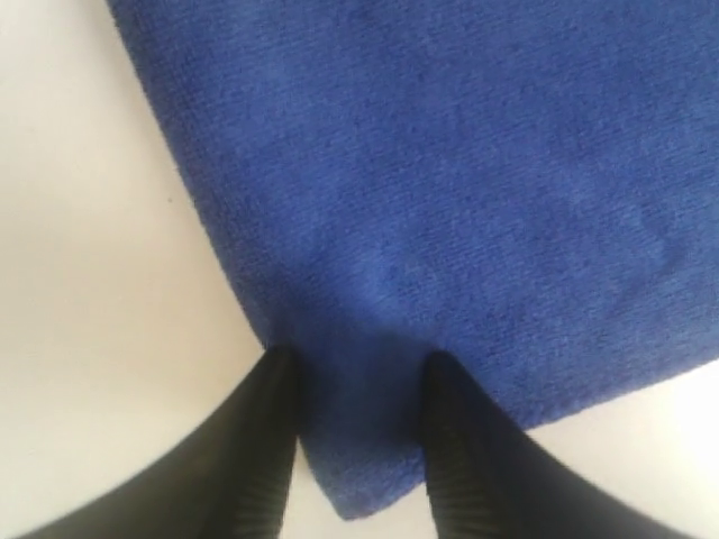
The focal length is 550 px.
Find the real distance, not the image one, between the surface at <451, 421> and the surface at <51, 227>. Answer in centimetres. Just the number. 9.1
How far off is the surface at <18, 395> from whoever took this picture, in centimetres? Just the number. 12.4
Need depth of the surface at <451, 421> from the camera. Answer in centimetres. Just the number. 8.9
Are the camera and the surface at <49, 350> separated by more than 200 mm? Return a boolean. False
